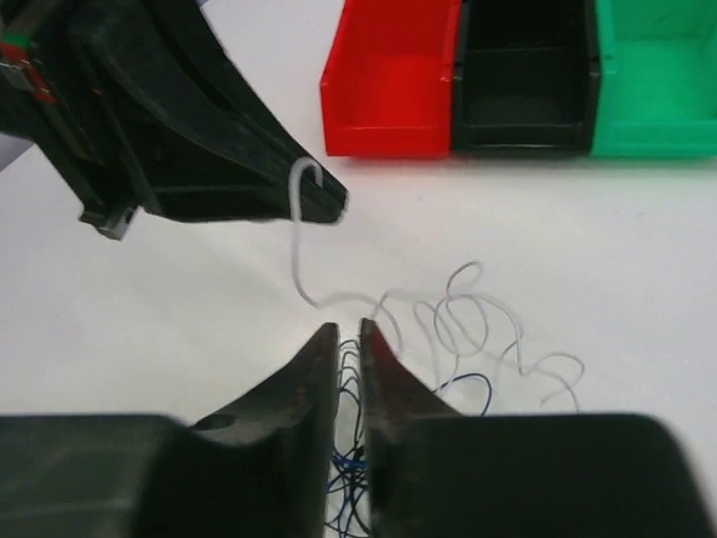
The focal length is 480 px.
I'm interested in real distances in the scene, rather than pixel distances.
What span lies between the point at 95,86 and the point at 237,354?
0.971 ft

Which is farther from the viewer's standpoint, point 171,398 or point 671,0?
point 671,0

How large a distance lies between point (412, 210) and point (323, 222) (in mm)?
243

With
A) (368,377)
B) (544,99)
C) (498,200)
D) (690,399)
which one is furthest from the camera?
(544,99)

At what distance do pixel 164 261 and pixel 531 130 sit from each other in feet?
1.206

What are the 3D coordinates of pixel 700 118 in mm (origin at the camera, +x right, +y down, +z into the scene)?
(313, -138, 428)

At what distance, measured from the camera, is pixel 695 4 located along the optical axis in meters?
0.440

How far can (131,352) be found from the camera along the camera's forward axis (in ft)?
1.430

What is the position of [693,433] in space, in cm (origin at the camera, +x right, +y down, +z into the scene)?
(22.7, 11.1, 31.7)

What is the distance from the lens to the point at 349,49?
48.9 cm

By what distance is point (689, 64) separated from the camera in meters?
0.456

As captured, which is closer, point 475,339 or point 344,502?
point 344,502

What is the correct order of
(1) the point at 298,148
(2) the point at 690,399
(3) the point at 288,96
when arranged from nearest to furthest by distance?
1. (1) the point at 298,148
2. (2) the point at 690,399
3. (3) the point at 288,96

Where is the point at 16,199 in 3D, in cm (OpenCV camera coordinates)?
(-40.5, -8.2, 56.6)

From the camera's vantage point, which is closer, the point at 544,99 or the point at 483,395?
the point at 483,395

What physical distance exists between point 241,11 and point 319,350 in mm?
680

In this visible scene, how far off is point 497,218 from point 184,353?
0.993ft

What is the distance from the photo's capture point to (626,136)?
0.394 metres

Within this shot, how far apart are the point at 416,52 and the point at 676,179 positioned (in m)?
0.299

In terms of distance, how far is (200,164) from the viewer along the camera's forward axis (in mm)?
193

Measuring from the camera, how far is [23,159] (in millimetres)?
599

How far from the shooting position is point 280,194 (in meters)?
0.203

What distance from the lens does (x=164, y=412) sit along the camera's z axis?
1.318 feet
